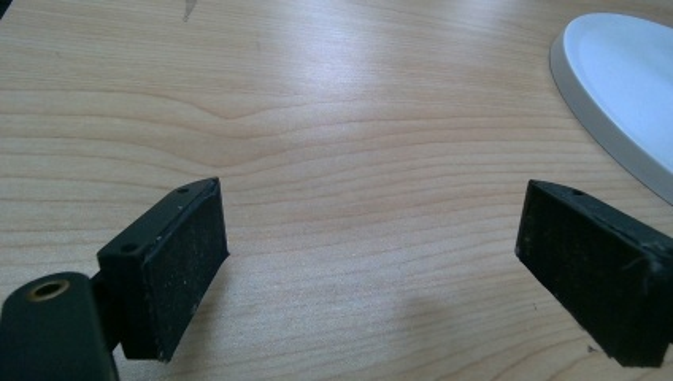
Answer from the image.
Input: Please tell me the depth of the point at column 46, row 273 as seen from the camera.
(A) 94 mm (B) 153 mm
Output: A
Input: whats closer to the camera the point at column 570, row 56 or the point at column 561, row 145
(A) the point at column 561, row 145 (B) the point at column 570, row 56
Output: A
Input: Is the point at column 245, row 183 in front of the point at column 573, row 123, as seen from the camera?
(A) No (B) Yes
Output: B
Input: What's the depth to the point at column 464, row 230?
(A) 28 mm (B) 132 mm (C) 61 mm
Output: B
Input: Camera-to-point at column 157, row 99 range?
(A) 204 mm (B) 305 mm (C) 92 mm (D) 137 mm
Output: D
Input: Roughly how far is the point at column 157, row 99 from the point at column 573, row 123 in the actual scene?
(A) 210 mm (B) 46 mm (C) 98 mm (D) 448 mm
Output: A
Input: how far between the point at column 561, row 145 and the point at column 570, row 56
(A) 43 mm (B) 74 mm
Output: B
